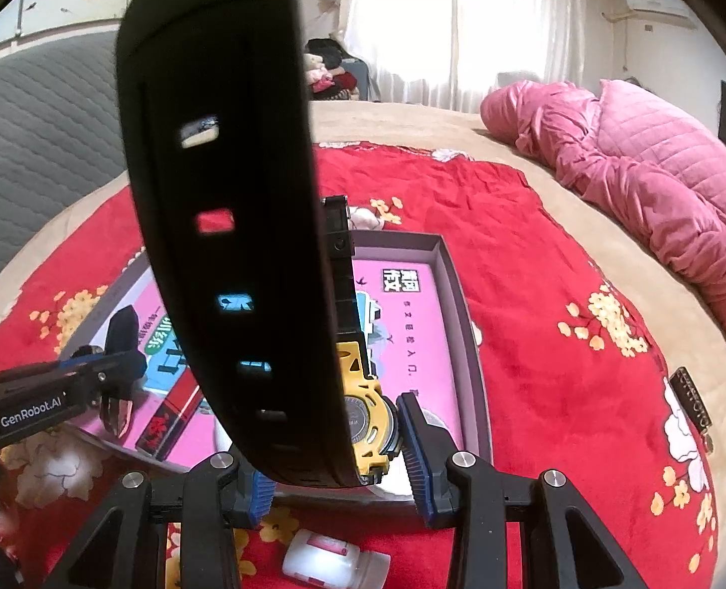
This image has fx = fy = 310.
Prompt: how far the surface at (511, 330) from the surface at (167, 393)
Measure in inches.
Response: around 10.2 inches

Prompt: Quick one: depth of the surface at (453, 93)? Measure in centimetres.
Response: around 213.2 centimetres

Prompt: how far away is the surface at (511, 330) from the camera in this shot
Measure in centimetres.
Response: around 22.4 centimetres

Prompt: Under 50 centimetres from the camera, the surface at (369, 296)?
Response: yes

